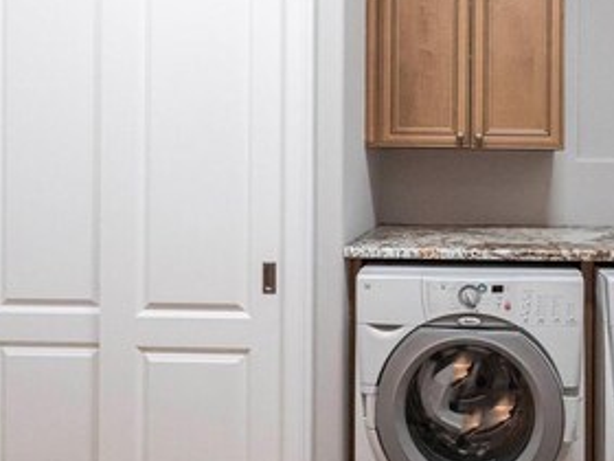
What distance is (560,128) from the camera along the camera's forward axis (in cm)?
243

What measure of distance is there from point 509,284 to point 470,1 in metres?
1.00

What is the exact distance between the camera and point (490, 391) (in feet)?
7.00

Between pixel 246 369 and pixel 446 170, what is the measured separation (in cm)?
107

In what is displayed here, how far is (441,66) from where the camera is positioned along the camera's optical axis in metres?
2.50

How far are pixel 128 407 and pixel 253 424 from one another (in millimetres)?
374

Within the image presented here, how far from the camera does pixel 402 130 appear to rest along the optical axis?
255 centimetres

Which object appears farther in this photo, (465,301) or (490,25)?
(490,25)

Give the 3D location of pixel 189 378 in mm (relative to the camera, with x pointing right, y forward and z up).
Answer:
(-332, 2414, -434)

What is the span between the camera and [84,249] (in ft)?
8.26

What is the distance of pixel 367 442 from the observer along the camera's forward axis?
2192 millimetres

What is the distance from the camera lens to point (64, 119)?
8.16 feet

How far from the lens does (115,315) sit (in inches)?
95.9

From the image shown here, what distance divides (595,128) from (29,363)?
6.86 ft

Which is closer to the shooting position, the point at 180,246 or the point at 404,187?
the point at 180,246

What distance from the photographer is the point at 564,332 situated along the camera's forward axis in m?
2.03

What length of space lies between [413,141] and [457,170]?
1.28 ft

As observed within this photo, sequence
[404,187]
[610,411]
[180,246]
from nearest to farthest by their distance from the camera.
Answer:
[610,411], [180,246], [404,187]

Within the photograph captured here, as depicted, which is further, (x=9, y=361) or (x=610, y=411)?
(x=9, y=361)

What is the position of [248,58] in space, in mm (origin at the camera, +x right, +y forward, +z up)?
(-166, 2298, 513)

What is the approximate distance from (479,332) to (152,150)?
1.11 metres

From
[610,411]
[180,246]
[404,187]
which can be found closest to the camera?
[610,411]

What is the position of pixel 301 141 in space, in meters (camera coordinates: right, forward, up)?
(-0.01, 2.25, 0.26)
